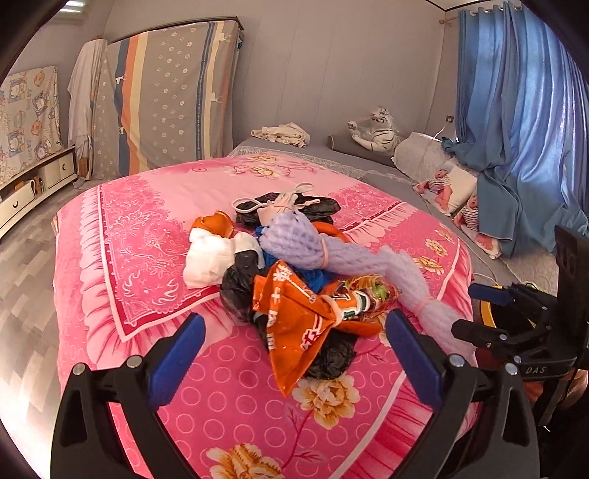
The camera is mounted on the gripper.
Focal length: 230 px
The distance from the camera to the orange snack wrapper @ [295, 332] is 0.129 metres.
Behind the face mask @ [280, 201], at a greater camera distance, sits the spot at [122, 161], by 1.384 metres.
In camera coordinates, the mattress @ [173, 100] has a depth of 1.456 metres.
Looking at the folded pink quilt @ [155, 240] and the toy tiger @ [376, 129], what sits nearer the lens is the folded pink quilt.
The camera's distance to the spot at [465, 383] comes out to 0.049 metres.
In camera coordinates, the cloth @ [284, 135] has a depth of 1.779 metres.
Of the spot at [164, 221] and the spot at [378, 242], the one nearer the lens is the spot at [164, 221].
